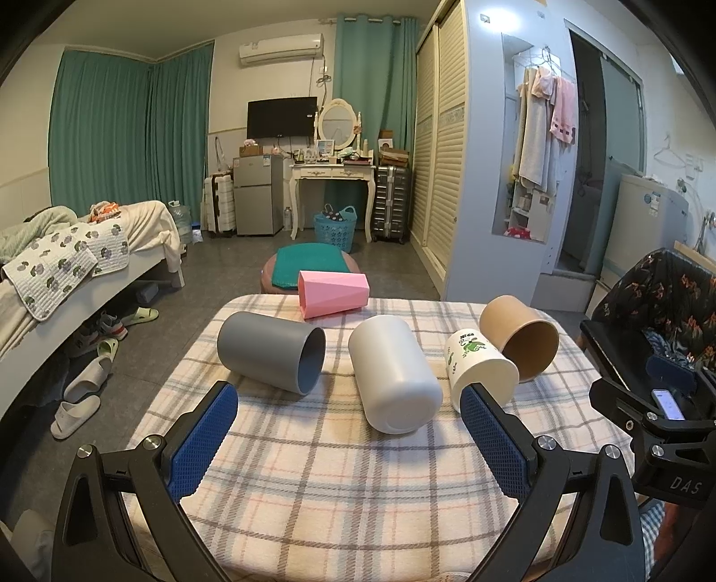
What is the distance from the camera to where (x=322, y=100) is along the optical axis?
2.179m

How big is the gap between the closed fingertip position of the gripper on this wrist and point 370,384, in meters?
0.090

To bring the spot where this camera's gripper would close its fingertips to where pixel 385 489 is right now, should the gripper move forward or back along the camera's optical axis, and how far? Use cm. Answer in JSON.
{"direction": "forward", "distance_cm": 5.1}

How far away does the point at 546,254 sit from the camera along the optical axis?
4.282 ft

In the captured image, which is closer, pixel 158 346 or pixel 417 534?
pixel 417 534

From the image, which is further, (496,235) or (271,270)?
(496,235)

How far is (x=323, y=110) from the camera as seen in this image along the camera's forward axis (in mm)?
2180

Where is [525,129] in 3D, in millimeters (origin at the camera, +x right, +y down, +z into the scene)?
(889, -882, 945)

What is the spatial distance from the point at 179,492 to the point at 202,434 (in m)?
0.024

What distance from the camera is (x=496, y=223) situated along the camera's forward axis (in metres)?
1.244

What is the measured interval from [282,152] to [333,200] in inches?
29.89

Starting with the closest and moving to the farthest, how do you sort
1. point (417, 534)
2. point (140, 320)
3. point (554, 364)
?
point (417, 534), point (554, 364), point (140, 320)

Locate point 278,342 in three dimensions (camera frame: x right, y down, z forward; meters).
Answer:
(-0.063, 0.033, 0.246)

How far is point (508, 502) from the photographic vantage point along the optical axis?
156mm

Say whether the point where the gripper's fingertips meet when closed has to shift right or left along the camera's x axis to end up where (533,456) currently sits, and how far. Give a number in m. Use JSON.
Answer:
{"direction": "right", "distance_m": 0.053}

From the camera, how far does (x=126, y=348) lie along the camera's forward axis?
1.018m

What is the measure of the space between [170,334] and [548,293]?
2.189 m

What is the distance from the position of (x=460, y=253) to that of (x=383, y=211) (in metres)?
1.187

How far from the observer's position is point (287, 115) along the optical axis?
224.0 centimetres

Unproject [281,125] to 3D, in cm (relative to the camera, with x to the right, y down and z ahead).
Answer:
(-67.0, -183.0, 229.2)

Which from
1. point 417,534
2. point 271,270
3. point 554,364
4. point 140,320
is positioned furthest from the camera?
point 140,320

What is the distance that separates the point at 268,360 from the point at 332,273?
7.45 inches

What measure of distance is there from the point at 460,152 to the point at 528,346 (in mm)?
1365

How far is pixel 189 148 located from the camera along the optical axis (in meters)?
2.485

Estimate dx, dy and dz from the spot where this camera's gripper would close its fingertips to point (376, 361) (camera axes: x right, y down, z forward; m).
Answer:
(0.024, 0.011, 0.097)

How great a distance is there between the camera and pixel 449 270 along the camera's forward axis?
1.395m

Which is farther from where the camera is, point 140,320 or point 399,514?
point 140,320
